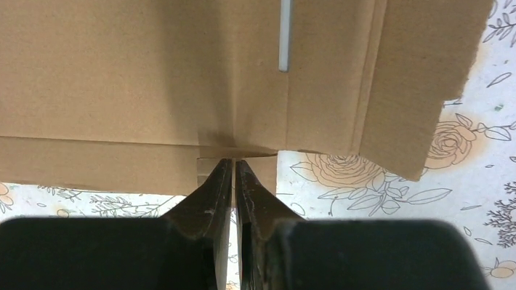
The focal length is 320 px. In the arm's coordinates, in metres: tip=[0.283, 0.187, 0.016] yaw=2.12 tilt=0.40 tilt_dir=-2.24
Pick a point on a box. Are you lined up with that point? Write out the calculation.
Box: pixel (104, 79)
Spot straight below the gripper: (235, 158)
Gap right in the picture ≈ -0.061 m
Gap up in the picture ≈ 0.038 m
Picture right, in the arm's axes = (cos(yaw), sin(yaw)) = (cos(2.12), sin(2.12)) = (-0.522, 0.853)
Picture up, in the arm's axes = (-sin(yaw), cos(yaw)) = (-0.853, -0.522)
Move = gap right * picture right + gap up * picture up = -0.061 * (-0.522, 0.853) + 0.038 * (-0.853, -0.522) = (-0.001, -0.072) m
Goal = tip + move = (0.283, 0.187) + (-0.001, -0.072) = (0.282, 0.115) m
Distance to move = sqrt((-0.001)^2 + (-0.072)^2) = 0.072 m
Lined up (within 0.02 m)? 0.072 >= 0.02, so no
